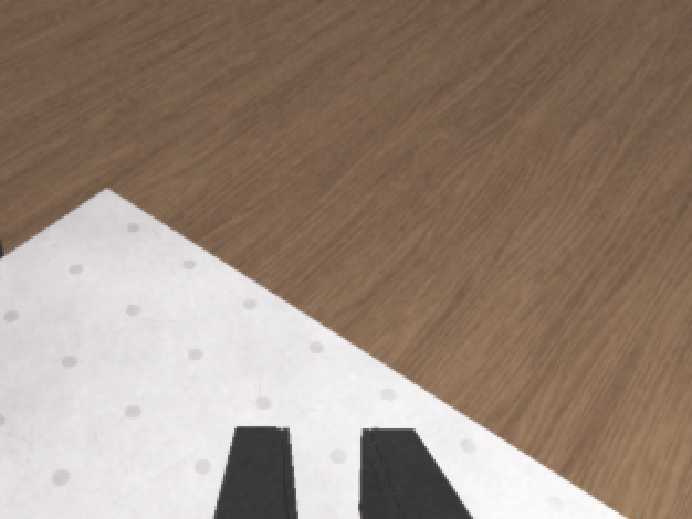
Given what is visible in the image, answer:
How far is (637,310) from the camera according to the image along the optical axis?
162.9 centimetres

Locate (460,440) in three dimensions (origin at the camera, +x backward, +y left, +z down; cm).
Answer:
(-42.7, -6.0, 9.6)

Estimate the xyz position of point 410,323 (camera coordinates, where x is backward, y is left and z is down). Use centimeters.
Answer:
(-152.2, -11.9, 12.1)

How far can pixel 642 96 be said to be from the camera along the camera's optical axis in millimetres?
2188

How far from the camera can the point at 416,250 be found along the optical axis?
1.662 m

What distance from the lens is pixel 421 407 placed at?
0.438 m

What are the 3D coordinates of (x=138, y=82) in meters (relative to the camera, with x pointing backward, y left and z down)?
(-1.950, 0.531, -0.452)

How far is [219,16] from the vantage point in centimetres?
222.2

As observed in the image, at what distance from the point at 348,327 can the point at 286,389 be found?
1063mm

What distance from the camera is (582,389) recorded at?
147.2 centimetres

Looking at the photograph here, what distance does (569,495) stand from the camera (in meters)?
0.415

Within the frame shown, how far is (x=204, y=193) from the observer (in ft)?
5.569

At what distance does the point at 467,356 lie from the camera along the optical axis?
1487 mm
